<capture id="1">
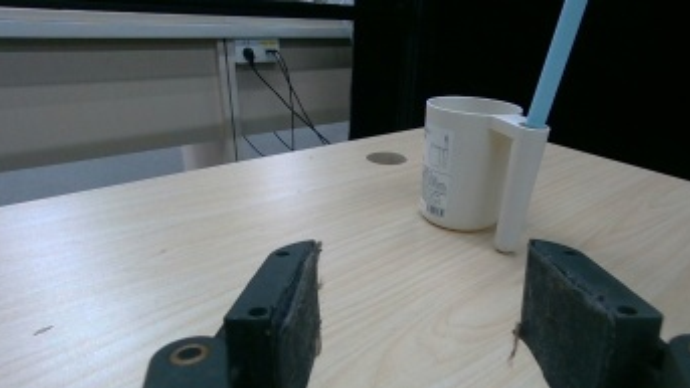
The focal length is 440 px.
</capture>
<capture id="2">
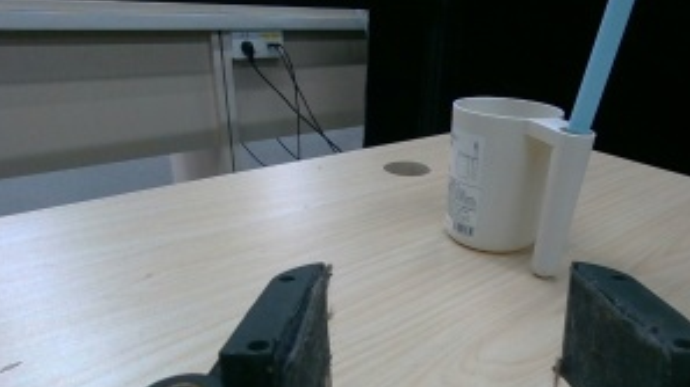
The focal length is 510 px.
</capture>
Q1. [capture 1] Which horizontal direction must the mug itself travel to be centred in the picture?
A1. left

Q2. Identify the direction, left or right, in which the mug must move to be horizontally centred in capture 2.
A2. left

